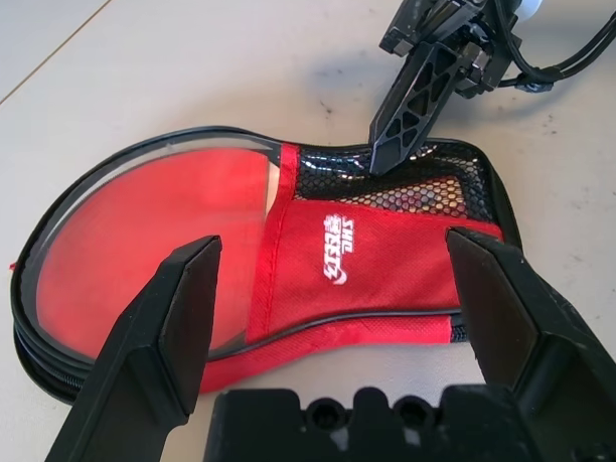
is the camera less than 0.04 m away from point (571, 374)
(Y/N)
N.
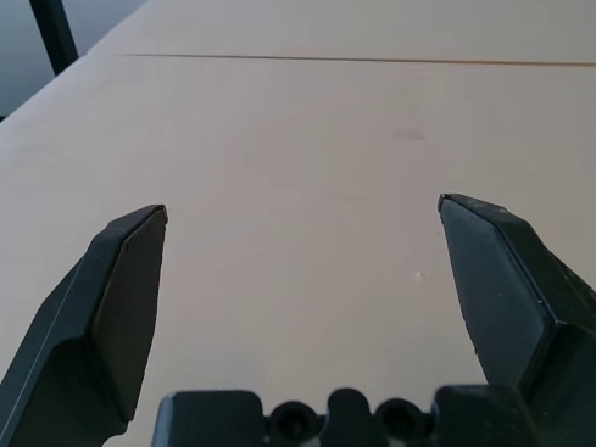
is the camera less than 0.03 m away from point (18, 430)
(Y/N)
N.
